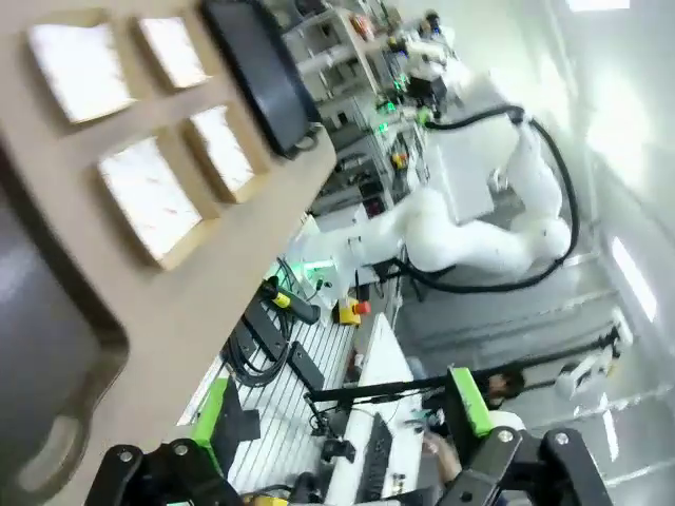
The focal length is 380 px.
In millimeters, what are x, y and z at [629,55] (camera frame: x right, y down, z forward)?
(1964, -1359, 1739)

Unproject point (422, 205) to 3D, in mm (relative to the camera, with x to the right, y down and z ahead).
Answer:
(215, -132, 934)

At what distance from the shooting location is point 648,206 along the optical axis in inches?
87.17

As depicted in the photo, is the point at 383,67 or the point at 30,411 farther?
the point at 383,67

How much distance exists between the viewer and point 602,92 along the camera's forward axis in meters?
2.39

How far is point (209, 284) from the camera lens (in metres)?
0.47

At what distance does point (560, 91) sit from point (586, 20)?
1.41 meters

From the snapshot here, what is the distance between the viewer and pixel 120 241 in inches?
14.18

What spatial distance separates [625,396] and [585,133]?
8.270 feet

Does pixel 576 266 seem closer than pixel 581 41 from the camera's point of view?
No

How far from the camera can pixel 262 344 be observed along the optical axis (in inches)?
30.25

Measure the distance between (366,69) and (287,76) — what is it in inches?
56.75

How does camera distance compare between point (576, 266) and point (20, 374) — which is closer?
point (20, 374)

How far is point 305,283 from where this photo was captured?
3.201ft

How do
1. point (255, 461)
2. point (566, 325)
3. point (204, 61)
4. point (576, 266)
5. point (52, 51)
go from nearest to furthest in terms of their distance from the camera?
point (52, 51) < point (204, 61) < point (255, 461) < point (566, 325) < point (576, 266)

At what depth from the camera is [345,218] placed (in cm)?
248.8

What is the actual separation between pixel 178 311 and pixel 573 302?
12.822ft

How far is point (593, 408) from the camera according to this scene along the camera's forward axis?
2.32m

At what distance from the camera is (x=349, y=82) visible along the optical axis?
102.42 inches

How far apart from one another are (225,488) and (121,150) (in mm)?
413

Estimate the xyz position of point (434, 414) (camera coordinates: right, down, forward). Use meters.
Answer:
(0.337, 0.543, 1.215)

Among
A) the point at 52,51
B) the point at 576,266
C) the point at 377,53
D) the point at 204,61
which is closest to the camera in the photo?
the point at 52,51

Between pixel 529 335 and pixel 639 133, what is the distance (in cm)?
213.4
